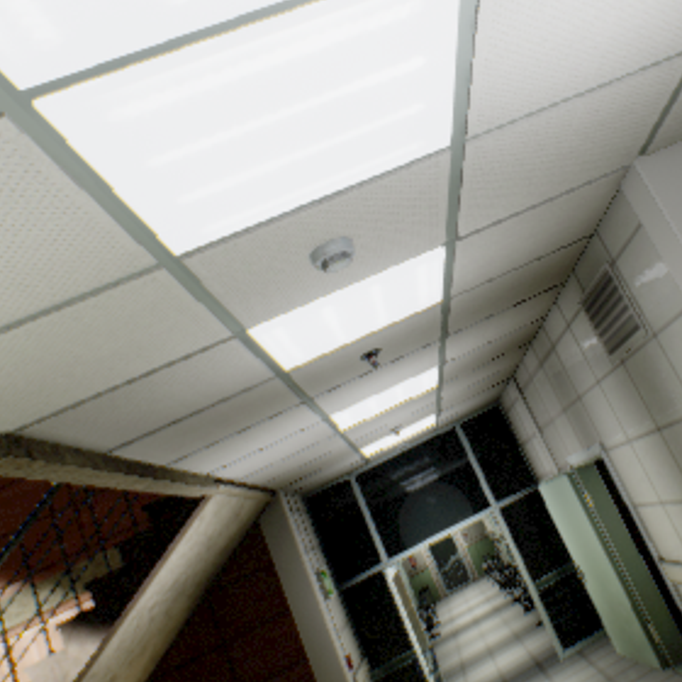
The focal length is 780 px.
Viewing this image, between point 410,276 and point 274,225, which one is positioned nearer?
point 274,225

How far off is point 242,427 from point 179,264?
2869mm

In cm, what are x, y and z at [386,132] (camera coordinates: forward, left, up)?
(228, -14, 63)

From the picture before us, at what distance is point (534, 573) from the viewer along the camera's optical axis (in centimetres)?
1075

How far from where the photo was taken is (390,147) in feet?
7.83

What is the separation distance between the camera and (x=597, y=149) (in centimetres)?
314

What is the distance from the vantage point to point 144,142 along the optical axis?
189 cm

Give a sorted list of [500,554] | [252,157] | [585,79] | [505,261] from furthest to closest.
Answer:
1. [500,554]
2. [505,261]
3. [585,79]
4. [252,157]

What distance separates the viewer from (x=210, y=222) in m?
2.42

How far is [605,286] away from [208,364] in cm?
244

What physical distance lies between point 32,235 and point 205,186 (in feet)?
1.42

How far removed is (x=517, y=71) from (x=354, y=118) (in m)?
0.54

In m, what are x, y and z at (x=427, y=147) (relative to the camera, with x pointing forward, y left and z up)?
(2.49, -0.29, 0.64)

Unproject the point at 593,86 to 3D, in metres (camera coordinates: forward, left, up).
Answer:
(2.52, -0.88, 0.89)

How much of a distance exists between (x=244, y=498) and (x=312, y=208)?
230 inches

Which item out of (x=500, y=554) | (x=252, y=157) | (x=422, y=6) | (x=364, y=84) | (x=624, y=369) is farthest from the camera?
(x=500, y=554)

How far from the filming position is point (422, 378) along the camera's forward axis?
6687 mm

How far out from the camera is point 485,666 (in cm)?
1268

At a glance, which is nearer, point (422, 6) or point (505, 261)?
point (422, 6)

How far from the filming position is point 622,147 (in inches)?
127

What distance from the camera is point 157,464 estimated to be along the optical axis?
5.42m

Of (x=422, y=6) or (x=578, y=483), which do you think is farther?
(x=578, y=483)

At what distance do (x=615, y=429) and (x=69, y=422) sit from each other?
13.2 feet
